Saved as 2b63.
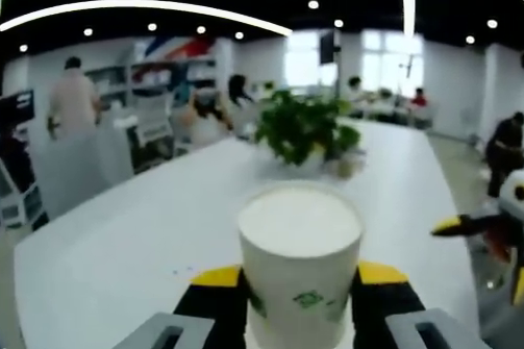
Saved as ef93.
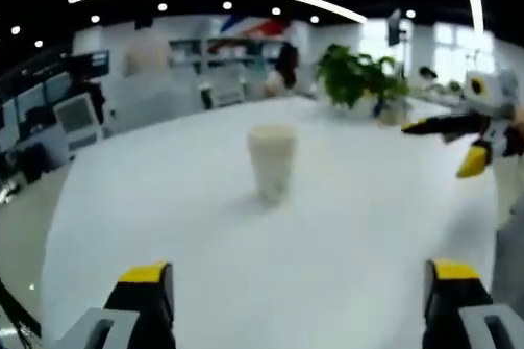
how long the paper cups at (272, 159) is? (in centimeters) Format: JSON {"answer_cm": 12.5}
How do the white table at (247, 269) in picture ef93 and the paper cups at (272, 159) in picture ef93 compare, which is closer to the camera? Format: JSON {"answer": "white table"}
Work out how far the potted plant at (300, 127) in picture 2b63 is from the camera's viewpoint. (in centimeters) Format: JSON {"answer_cm": 66.9}
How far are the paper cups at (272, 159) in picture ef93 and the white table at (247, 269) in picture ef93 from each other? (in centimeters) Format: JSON {"answer_cm": 14.9}
